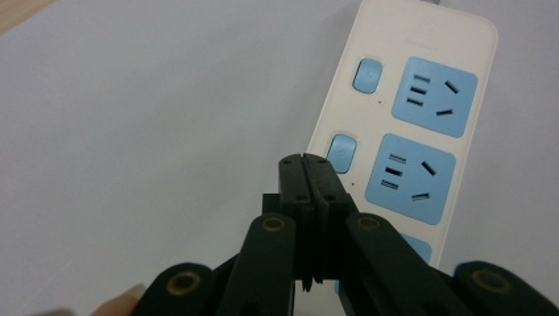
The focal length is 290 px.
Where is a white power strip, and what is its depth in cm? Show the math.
Position in the image: (393, 134)
Endpoints: (324, 105), (468, 144)
Size in the image = sqrt((468 - 324)^2 + (144 - 105)^2) = 149 px
Actual size ≈ 6.9 cm
Depth = focal length * actual size / size in the image = 290 * 6.9 / 149 = 13.4 cm
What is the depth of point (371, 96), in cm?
13.8
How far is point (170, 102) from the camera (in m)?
0.18
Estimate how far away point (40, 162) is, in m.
0.17
